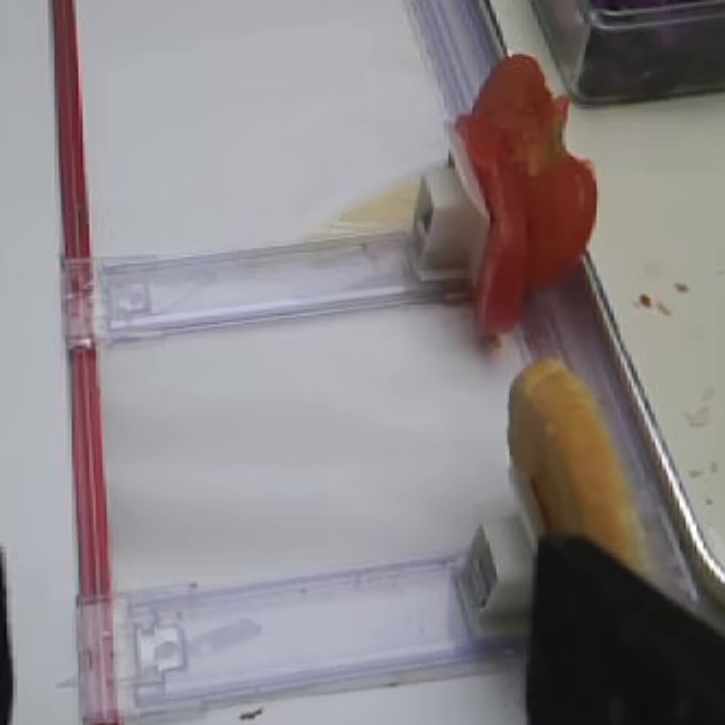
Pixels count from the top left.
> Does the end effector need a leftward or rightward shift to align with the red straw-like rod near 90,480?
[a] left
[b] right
[a]
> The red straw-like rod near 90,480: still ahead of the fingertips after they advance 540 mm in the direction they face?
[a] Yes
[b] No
[b]
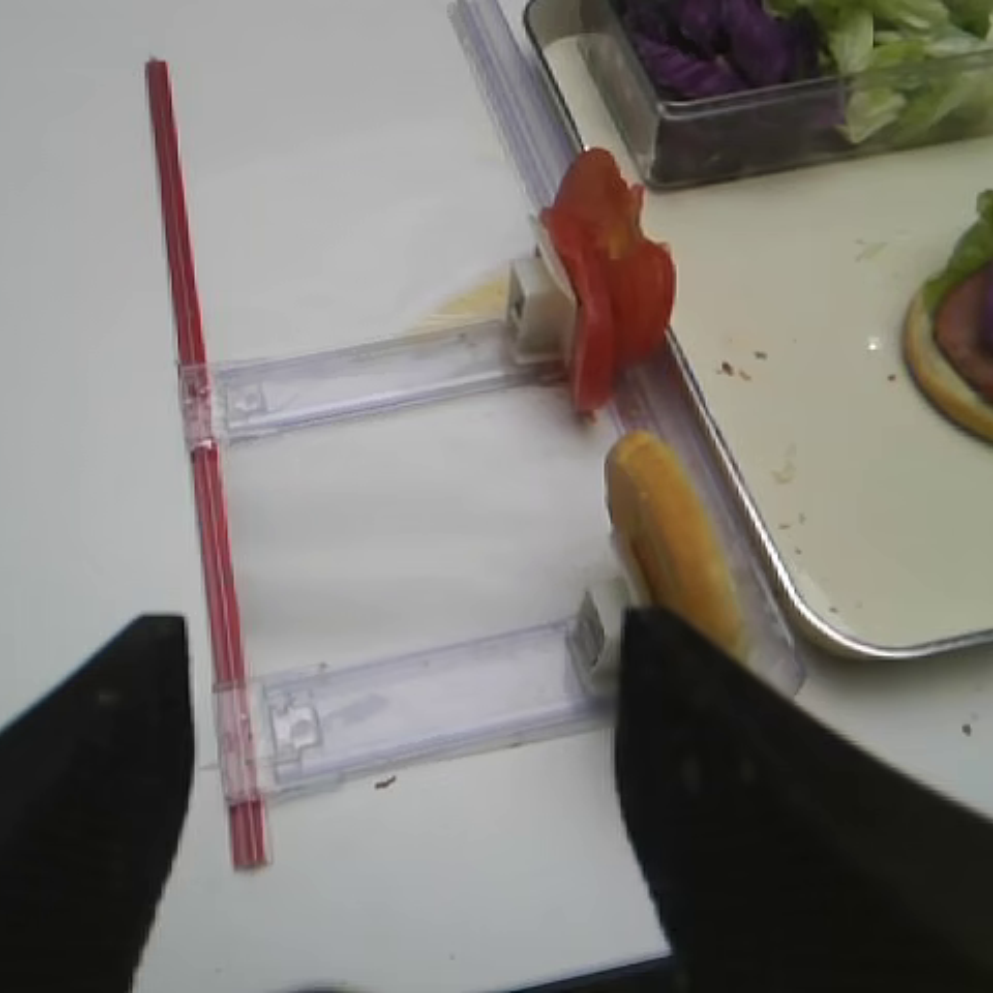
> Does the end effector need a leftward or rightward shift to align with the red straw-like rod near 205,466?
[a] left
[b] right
[a]
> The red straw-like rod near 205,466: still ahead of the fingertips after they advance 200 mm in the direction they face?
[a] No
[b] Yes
[b]
